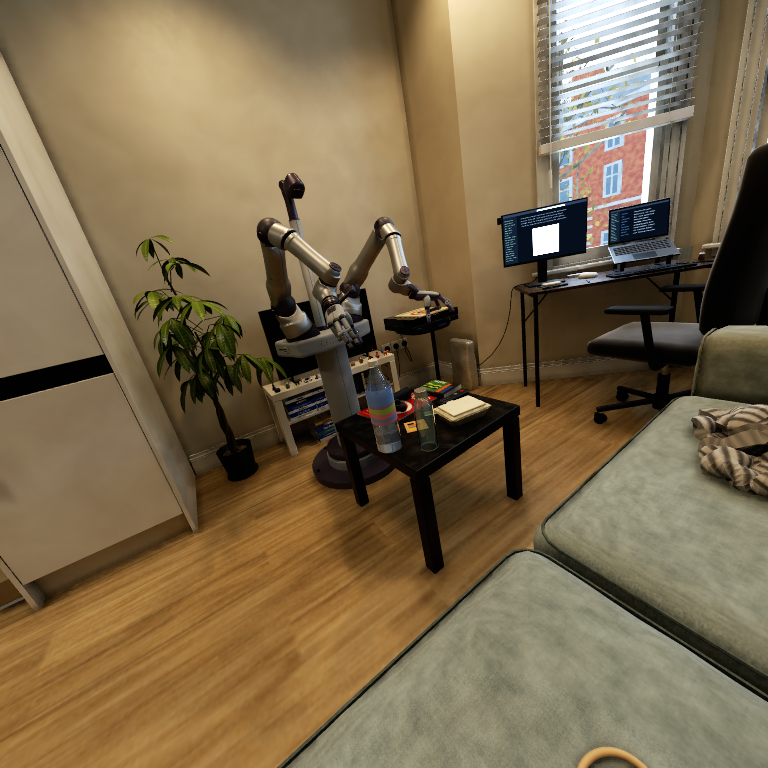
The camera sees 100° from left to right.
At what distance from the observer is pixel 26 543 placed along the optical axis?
4.140 ft

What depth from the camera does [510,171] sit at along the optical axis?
6.864ft

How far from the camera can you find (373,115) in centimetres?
227.1

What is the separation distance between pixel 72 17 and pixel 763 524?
9.996ft

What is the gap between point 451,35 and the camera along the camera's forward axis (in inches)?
74.89

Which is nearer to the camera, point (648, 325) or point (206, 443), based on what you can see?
point (648, 325)

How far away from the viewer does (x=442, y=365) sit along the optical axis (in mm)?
2987

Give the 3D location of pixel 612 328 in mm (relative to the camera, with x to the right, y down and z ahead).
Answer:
(1672, -406, 2324)

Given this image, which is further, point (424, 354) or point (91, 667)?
point (424, 354)

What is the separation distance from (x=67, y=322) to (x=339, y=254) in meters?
1.607

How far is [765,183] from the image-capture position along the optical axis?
108.9cm

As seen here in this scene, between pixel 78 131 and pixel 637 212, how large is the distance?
310.1 centimetres

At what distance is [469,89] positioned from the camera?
197.8 centimetres

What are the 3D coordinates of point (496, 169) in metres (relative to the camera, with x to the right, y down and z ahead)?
(0.745, -1.420, 2.102)

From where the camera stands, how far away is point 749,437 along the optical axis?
71.1 cm

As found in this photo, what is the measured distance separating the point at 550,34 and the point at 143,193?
2.394 metres

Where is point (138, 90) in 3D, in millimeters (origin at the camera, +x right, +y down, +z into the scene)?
(-1261, -1508, 1631)

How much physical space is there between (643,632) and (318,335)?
140.0 centimetres

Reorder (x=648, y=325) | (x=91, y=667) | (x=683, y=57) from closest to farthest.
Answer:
(x=91, y=667) < (x=648, y=325) < (x=683, y=57)

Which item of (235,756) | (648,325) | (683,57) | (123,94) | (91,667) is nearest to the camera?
(235,756)

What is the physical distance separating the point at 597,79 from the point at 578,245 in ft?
3.081

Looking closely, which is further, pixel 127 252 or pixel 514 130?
pixel 514 130

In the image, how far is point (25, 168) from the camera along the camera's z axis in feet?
3.678
